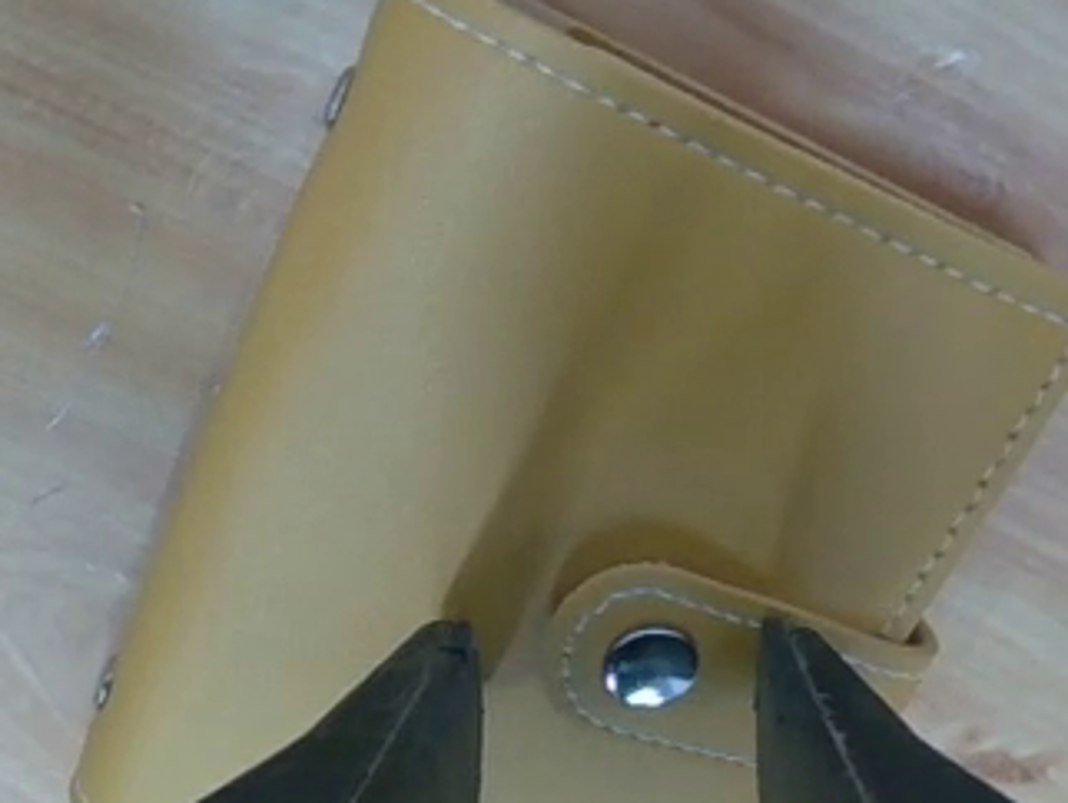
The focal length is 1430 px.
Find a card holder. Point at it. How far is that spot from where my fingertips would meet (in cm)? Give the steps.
Where the fingertips would meet: at (558, 666), depth ≈ 14.9 cm
Card holder: at (645, 386), depth ≈ 13.9 cm
Ahead = object depth - fingertip depth = 13.9 - 14.9 = -1.0 cm
Right of the fingertips ≈ 0.9 cm
Down from the fingertips ≈ -2.8 cm
Total distance = √(ahead² + right² + down²) = √((-1.0)² + 0.9² + (-2.8)²) = 3.1 cm
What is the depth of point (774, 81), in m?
0.144
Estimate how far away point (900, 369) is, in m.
0.141
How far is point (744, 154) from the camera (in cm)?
13.2
